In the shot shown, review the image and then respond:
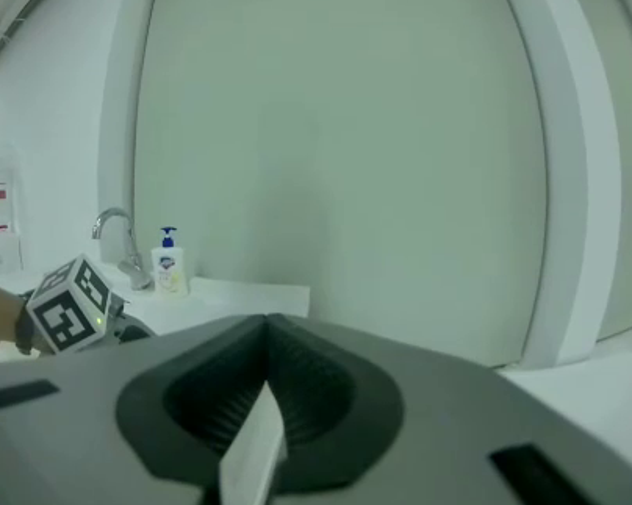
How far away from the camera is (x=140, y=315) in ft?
1.771

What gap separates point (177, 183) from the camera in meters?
0.750

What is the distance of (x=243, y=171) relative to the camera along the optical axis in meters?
0.723

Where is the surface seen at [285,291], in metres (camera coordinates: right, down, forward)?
(-0.080, 0.107, 0.645)

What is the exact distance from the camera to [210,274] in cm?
81.2

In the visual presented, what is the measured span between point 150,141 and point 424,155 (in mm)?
1008

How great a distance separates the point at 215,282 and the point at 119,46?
41.44 inches

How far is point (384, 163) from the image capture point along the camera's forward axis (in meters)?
0.688

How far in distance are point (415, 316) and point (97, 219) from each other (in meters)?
0.977

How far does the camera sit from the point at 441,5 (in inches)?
21.13

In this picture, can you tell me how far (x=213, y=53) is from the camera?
626 millimetres

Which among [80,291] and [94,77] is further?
[94,77]

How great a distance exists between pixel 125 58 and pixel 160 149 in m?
0.470

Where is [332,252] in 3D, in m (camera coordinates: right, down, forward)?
(0.052, 0.001, 0.762)

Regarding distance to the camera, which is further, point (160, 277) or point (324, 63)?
point (324, 63)

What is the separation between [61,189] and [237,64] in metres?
0.938

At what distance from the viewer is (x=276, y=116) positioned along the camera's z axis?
2.214 feet

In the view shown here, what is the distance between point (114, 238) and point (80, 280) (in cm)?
77.6

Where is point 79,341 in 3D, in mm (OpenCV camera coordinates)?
(-219, 104, 160)

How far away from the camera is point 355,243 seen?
0.751m

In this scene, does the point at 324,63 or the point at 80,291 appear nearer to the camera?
the point at 80,291
